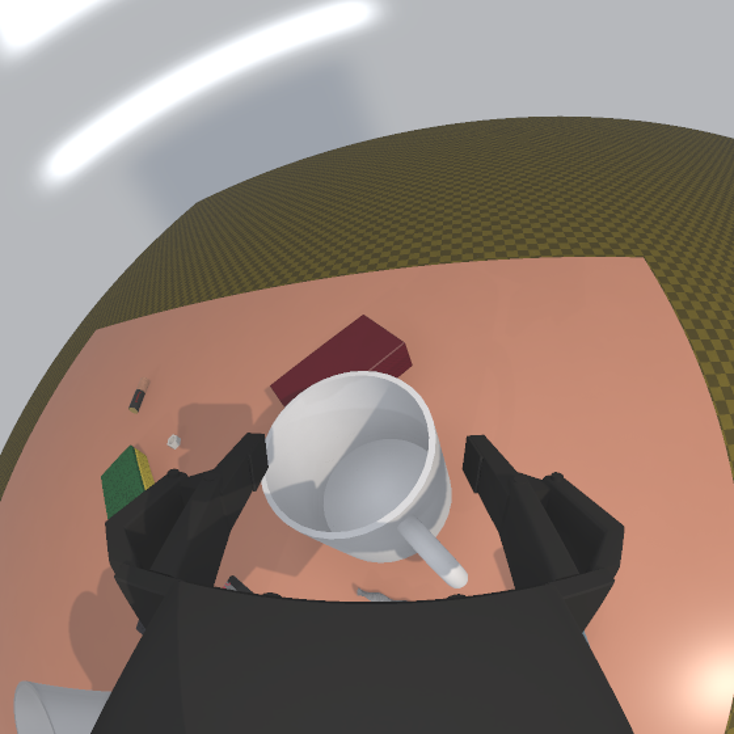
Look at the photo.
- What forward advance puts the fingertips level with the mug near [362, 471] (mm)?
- It's 67 mm.
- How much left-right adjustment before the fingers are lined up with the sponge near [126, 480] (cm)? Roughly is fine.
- Should be 23 cm to the left.
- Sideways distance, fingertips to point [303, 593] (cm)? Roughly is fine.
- It's 4 cm to the left.
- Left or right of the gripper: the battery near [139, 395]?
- The answer is left.
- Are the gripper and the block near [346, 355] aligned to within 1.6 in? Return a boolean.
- True
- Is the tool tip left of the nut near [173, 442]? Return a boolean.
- False
